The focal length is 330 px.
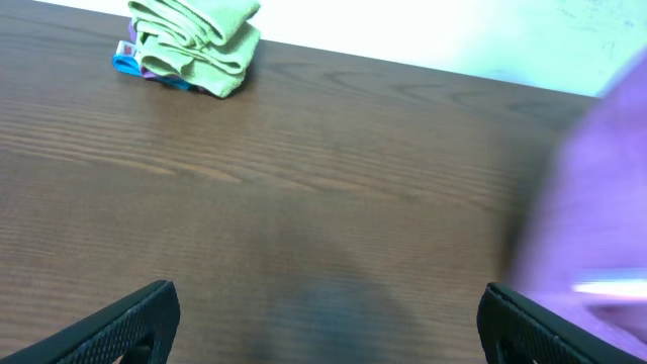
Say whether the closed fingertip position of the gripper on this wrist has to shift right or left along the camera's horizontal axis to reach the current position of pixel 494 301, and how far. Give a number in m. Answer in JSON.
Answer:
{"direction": "right", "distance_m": 0.046}

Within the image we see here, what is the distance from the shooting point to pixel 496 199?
367 mm

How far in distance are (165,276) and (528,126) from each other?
53.2cm

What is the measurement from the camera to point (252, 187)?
1.029ft

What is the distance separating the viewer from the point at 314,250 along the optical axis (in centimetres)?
27.5

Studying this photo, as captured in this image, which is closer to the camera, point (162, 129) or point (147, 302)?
point (147, 302)

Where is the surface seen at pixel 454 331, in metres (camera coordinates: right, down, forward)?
(0.097, 0.112, 0.246)

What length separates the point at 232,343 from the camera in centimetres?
21.2

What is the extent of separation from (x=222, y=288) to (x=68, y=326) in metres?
0.09

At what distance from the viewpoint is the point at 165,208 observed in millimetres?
278

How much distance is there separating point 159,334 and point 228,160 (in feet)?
0.86

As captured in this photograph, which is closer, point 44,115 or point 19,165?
point 19,165

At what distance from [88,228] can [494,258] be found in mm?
347

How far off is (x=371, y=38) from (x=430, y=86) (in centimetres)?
13.8

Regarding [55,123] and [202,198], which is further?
[55,123]

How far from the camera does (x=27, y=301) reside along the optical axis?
0.21 m

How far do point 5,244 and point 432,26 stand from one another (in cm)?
62.5

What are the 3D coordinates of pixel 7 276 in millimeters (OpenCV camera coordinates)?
(-212, 62, 217)

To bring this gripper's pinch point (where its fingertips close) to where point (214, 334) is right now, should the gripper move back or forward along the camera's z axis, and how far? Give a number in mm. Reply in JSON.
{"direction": "forward", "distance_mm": 119}

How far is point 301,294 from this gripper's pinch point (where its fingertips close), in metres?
0.16

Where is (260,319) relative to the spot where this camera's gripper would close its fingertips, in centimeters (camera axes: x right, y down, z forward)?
(-4.5, 6.1, 13.1)

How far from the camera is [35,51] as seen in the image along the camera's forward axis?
0.41 m

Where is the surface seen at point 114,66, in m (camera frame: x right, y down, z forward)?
(-0.275, -0.151, 0.423)

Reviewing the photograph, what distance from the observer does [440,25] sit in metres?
0.57

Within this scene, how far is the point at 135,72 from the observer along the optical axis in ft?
1.35

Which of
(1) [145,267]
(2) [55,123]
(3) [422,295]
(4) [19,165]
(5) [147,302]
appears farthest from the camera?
(2) [55,123]

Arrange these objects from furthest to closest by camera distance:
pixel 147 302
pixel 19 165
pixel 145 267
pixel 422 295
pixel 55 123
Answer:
pixel 55 123, pixel 19 165, pixel 422 295, pixel 145 267, pixel 147 302
